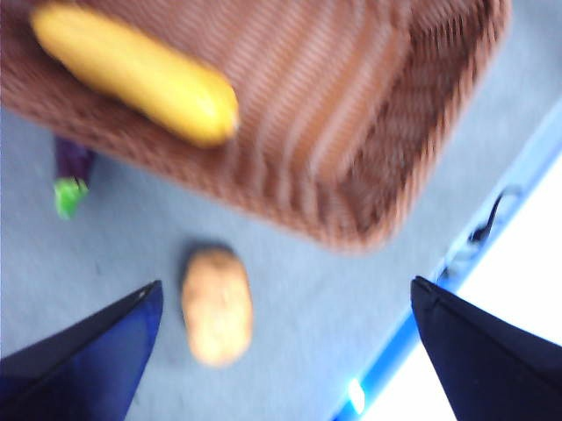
Query: To be centred horizontally in the shot, must the corn at (133, 72) move to the right or to the left?
Result: right
Query: With respect to the picture, does the potato at (216, 304) head down or up to reach the corn at (133, 72)?
Result: up
Query: In the camera view, which horizontal direction from the potato at (216, 304) is the gripper in?
Result: right
